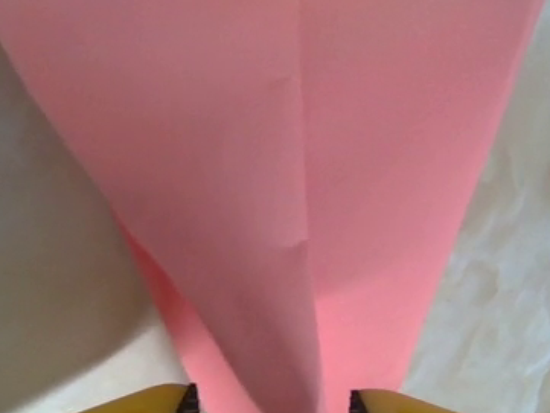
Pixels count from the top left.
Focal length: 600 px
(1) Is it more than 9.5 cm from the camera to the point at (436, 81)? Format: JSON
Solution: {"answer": true}
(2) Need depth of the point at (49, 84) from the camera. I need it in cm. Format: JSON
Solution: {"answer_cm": 8.6}
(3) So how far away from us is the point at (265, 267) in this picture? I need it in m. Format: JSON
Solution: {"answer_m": 0.114}
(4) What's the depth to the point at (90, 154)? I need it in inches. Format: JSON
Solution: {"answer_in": 3.6}
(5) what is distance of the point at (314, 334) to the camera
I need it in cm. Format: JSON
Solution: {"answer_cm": 12.1}
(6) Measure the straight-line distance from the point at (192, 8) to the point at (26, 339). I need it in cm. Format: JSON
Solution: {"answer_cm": 5.9}
